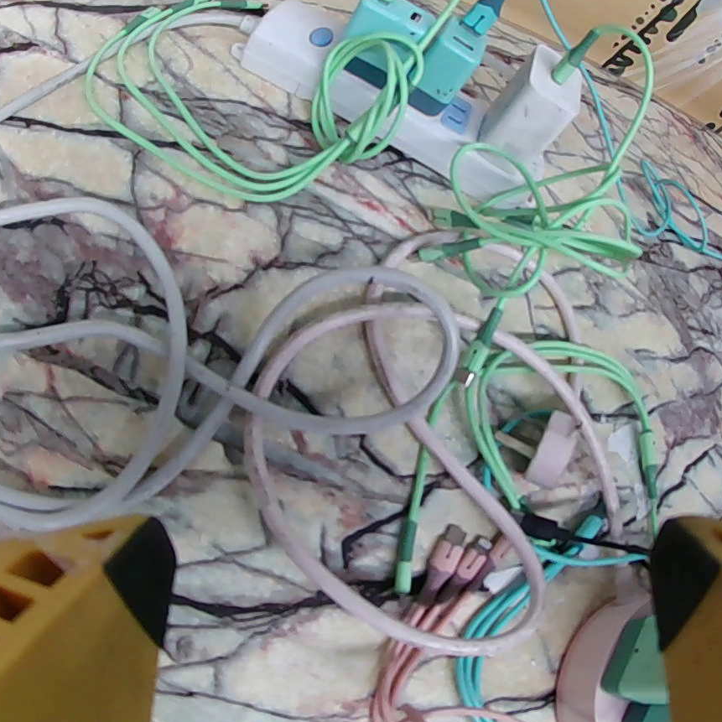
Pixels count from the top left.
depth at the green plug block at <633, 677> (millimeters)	176
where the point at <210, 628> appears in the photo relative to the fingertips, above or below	below
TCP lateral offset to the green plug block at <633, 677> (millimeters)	right by 99
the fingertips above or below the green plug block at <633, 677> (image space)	above
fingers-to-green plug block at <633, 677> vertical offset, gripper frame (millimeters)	down by 148
